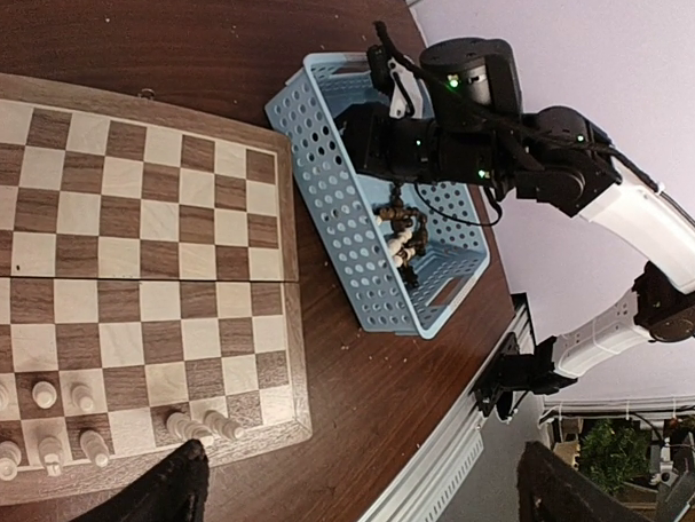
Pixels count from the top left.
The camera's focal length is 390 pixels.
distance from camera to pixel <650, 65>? 0.48 m
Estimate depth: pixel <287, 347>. 0.32 m
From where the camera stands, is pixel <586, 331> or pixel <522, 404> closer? pixel <586, 331>
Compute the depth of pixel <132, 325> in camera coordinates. 0.23 m
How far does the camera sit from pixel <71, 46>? 0.23 m
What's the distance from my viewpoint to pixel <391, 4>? 0.63 m
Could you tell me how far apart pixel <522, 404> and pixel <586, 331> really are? 0.32 m
